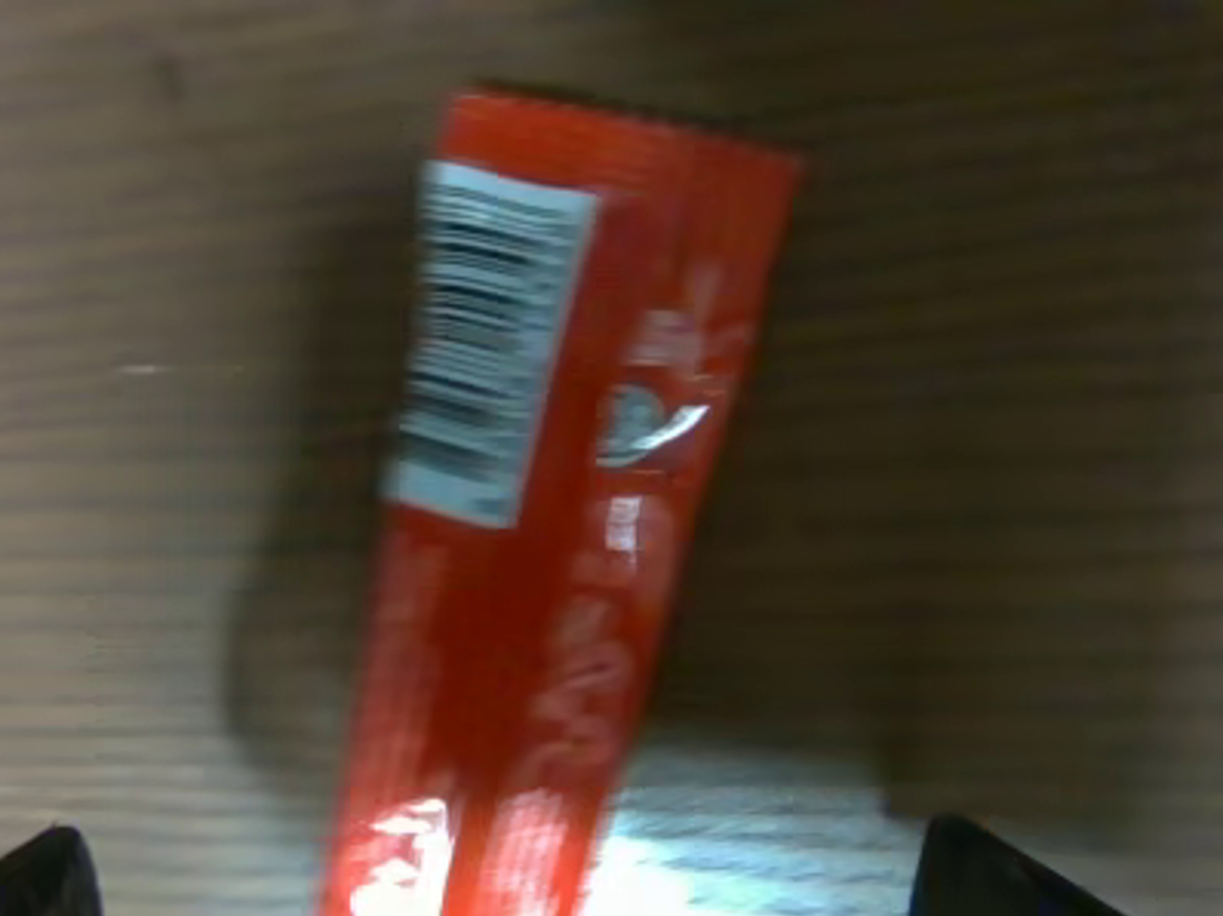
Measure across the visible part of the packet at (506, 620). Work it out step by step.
Actual span ≈ 3.2 cm
Endpoints: (375, 586), (651, 658)
Span in the image = √((651 - 375)² + (658 - 586)²) = 285 px
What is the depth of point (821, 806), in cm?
10.7
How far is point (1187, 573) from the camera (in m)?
0.10
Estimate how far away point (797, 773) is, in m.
0.11
